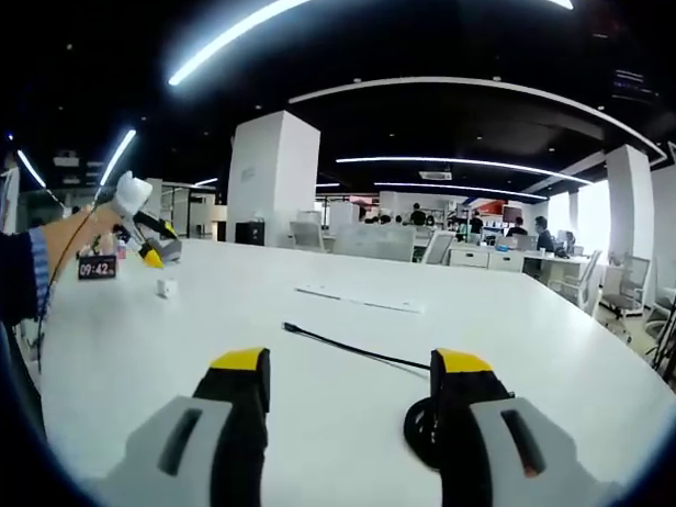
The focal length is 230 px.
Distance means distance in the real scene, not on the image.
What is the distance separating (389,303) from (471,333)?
191 mm

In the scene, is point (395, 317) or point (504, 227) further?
point (504, 227)

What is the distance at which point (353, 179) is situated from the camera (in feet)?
17.10

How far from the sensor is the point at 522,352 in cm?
23.2

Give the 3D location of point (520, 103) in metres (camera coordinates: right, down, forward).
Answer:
(2.318, -1.948, 1.790)

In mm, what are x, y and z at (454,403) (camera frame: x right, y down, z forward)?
(38, 50, 58)

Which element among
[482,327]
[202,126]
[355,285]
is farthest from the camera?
[202,126]

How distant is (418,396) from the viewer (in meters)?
0.19

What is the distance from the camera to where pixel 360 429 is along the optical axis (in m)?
0.15

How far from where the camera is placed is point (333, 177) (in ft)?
17.52

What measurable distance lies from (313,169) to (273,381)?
385.2 centimetres

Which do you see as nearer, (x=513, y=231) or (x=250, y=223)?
(x=250, y=223)

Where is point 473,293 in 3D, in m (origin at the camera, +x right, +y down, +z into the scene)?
(0.363, 0.109, 0.541)

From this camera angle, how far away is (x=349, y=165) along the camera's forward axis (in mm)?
5143

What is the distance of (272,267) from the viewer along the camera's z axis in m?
0.81

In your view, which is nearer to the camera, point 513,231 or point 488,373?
point 488,373

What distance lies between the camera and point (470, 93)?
6.636 feet

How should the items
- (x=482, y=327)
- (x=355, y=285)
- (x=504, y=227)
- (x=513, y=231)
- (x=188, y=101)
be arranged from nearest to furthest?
(x=482, y=327)
(x=355, y=285)
(x=188, y=101)
(x=513, y=231)
(x=504, y=227)

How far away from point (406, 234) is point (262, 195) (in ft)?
8.20

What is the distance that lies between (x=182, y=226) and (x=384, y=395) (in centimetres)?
728.2

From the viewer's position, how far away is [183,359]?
0.703ft

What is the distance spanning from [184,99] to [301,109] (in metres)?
1.85

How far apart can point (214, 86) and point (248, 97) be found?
56.0cm
